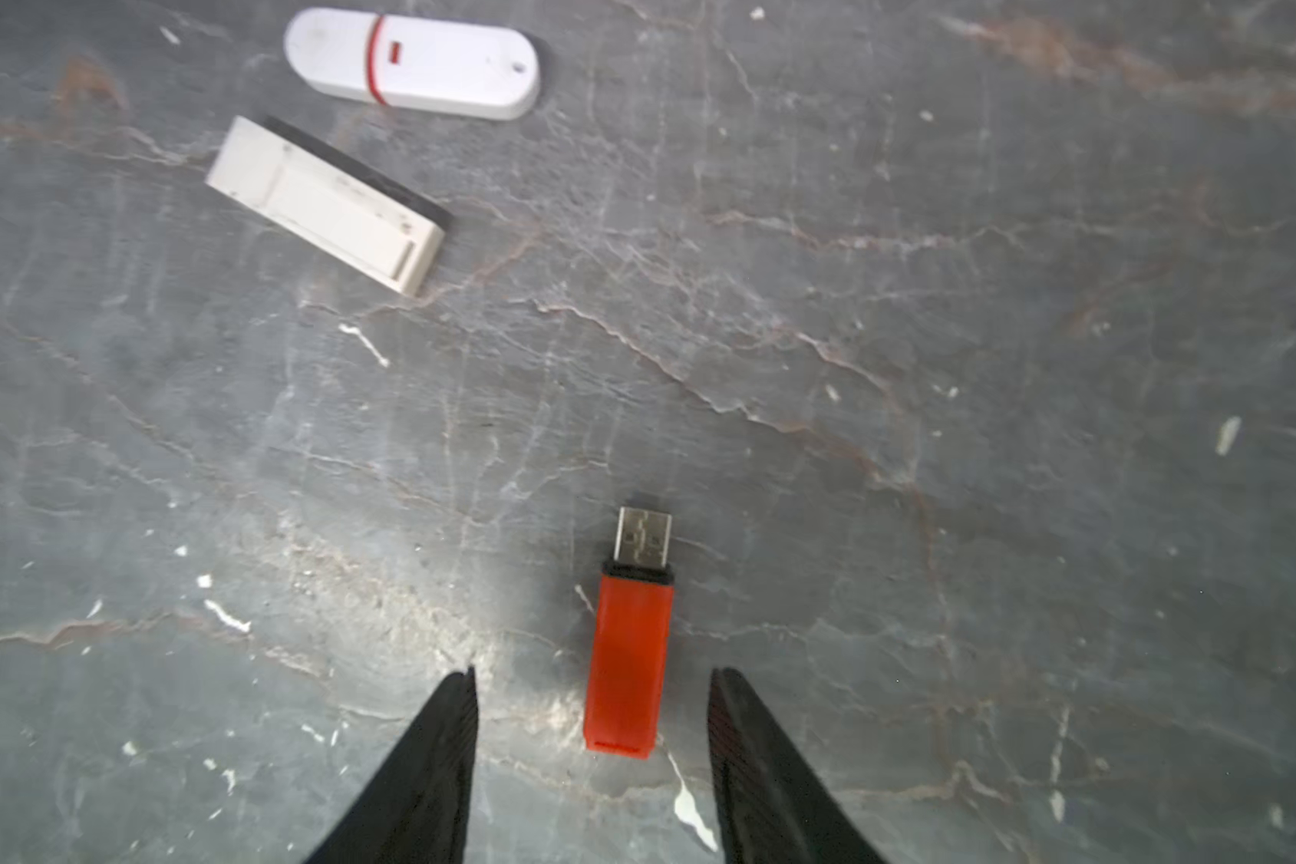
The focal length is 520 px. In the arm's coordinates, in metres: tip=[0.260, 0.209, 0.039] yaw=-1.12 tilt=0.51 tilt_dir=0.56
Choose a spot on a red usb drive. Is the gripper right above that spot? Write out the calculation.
Red usb drive: pixel (628, 665)
Spot straight below the gripper: (602, 641)
Offset right in the image ~ 0.006 m
Offset up in the image ~ -0.005 m
Image right, in the arm's axes = (cos(yaw), sin(yaw)) = (cos(-1.12), sin(-1.12)) = (0.436, -0.900)
Image up, in the arm's axes = (-sin(yaw), cos(yaw)) = (0.900, 0.436)
Move = offset right * image right + offset up * image up = 0.006 * (0.436, -0.900) + (-0.005) * (0.900, 0.436) = (-0.002, -0.008) m
Goal = tip + move = (0.260, 0.209) + (-0.002, -0.008) = (0.258, 0.201) m
Length of the move = sqrt((-0.002)**2 + (-0.008)**2) = 0.008 m
Lined up (within 0.02 m)? 0.008 < 0.02, so yes
